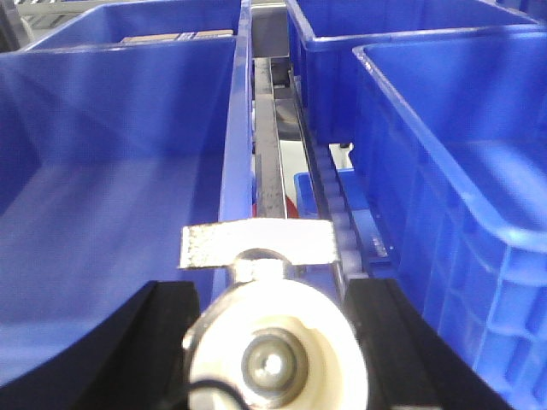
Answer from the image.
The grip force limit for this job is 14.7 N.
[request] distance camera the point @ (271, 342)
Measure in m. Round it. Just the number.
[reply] 0.09
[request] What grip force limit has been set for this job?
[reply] 14.7 N
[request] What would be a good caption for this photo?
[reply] A gripper with dark fingers reaches toward blue plastic bins, with a pale round object in front of it.
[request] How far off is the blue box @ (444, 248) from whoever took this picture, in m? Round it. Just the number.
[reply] 0.30
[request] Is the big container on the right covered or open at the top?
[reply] Open at the top
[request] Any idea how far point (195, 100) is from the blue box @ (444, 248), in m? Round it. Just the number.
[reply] 0.42
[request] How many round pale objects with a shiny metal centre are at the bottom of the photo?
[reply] One
